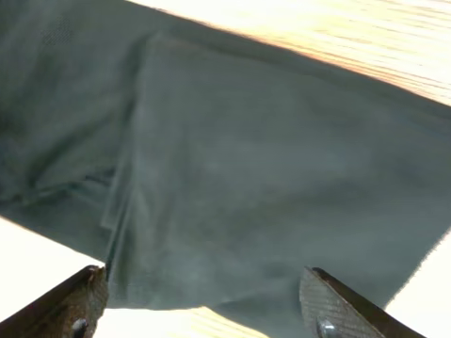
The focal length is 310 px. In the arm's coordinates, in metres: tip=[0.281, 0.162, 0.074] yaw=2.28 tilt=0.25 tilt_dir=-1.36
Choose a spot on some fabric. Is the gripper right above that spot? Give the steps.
Fabric: pixel (223, 164)
Going straight down, the gripper lands at: (238, 182)
Offset right in the image ≈ -0.009 m
Offset up in the image ≈ 0.011 m
Image right, in the arm's axes = (cos(yaw), sin(yaw)) = (cos(2.28), sin(2.28)) = (-0.651, 0.759)
Image up, in the arm's axes = (-sin(yaw), cos(yaw)) = (-0.759, -0.651)
Move = offset right × image right + offset up × image up = -0.009 × (-0.651, 0.759) + 0.011 × (-0.759, -0.651) = (-0.002, -0.014) m
New position = tip + move = (0.281, 0.162) + (-0.002, -0.014) = (0.279, 0.148) m
Length of the move = √((-0.002)² + (-0.014)²) = 0.014 m
Lined up (within 0.02 m)? 0.014 < 0.02, so yes
